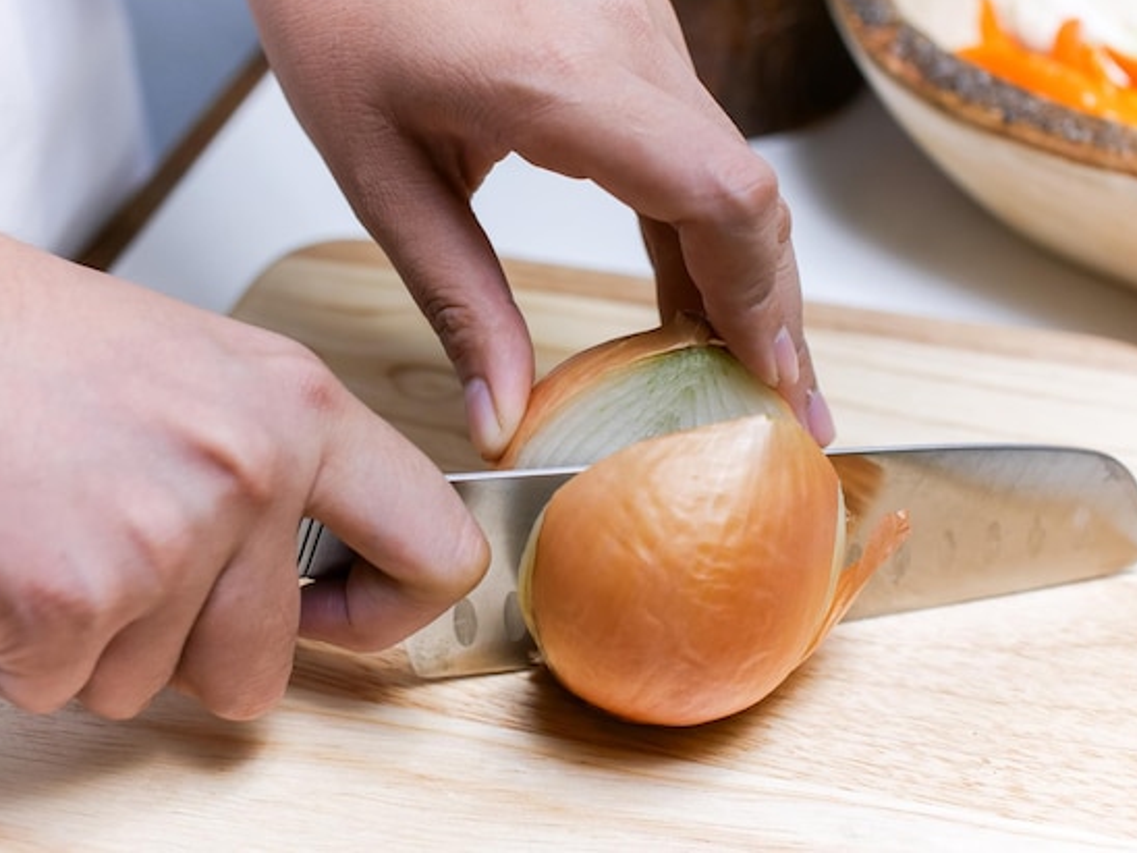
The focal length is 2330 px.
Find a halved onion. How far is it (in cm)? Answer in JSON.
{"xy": [681, 532], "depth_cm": 46.8}
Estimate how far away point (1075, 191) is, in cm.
62.5
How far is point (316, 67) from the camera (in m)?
0.534
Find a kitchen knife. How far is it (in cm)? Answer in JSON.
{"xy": [938, 557], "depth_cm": 53.7}
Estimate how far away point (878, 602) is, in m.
0.538
